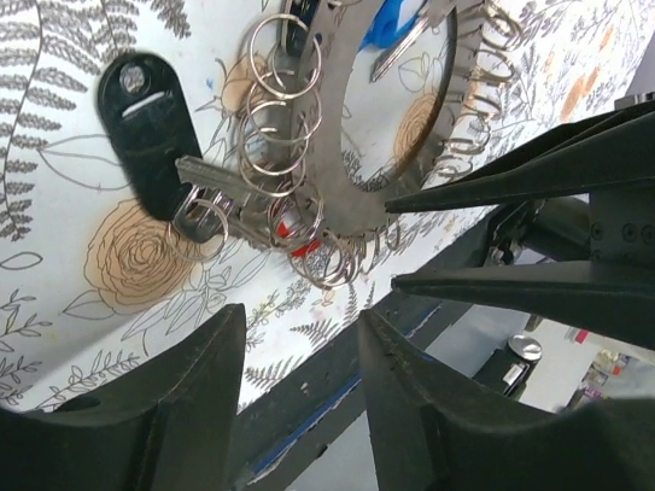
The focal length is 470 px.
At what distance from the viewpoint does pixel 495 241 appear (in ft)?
1.402

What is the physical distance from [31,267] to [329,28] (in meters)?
0.107

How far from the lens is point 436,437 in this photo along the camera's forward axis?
0.195 ft

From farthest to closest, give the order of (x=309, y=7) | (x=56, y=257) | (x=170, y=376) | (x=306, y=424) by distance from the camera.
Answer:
(x=306, y=424) > (x=309, y=7) > (x=56, y=257) > (x=170, y=376)

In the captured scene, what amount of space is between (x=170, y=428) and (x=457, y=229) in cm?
30.6

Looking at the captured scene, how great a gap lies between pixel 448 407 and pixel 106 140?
98mm

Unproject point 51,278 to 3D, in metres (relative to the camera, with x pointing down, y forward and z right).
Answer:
(0.008, 0.118, -0.072)

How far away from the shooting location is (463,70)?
0.784 feet

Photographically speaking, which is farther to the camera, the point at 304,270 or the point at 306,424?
the point at 306,424

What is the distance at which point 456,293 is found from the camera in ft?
0.494

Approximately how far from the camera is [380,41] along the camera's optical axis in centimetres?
17.2

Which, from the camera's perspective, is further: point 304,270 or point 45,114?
point 304,270

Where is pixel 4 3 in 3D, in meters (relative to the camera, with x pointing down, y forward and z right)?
(-0.046, 0.087, -0.061)

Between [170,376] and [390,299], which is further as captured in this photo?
[390,299]

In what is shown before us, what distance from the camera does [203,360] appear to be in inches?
3.72

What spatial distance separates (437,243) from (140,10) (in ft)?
0.837

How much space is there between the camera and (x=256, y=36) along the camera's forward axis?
13.5cm

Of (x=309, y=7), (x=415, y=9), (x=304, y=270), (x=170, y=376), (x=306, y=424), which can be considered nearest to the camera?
(x=170, y=376)

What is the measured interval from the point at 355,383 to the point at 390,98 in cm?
20.3

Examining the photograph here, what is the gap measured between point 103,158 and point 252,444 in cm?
19.3

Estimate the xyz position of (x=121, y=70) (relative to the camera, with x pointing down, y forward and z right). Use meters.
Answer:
(-0.041, 0.108, -0.048)

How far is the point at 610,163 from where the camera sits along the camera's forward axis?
0.126m

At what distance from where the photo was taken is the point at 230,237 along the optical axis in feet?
0.538
